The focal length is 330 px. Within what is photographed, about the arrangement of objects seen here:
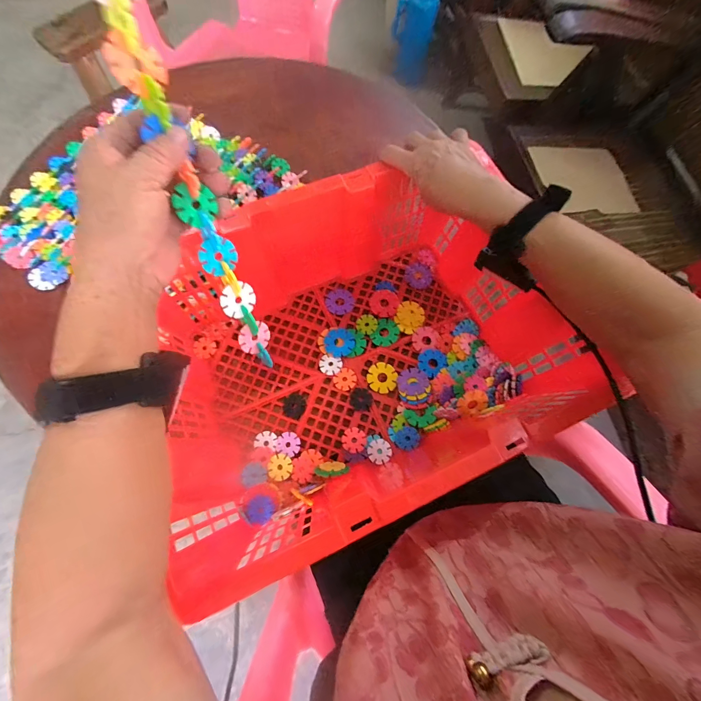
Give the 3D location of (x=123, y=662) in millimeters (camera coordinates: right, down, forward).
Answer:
(-116, 160, 170)

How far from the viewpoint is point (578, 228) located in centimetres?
29.4

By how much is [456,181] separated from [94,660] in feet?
1.44

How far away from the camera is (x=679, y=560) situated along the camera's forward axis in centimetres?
19.0

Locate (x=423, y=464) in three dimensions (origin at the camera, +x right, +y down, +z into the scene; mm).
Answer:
(94, 145, 422)

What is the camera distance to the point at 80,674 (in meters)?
0.16

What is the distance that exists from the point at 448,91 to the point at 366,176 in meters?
1.40

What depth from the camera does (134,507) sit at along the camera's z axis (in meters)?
0.20

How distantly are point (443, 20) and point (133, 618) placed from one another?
1955mm

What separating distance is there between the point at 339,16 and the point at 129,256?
6.659 ft

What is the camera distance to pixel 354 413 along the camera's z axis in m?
0.45

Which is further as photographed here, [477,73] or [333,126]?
[477,73]

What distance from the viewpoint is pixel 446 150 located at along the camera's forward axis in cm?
35.0

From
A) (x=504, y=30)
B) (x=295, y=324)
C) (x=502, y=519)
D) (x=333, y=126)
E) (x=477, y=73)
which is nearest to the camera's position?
(x=502, y=519)

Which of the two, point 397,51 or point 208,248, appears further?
point 397,51

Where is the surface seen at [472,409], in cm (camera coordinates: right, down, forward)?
(16.3, 7.9, 44.1)

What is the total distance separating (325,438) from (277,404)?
0.08 metres

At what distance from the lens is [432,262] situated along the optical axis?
20.85 inches

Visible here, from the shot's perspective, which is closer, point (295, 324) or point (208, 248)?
point (208, 248)

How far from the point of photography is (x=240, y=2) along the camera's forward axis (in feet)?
3.04

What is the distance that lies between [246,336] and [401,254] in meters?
0.32

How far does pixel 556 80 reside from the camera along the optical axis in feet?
3.06

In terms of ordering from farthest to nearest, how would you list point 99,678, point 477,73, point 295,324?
point 477,73 → point 295,324 → point 99,678
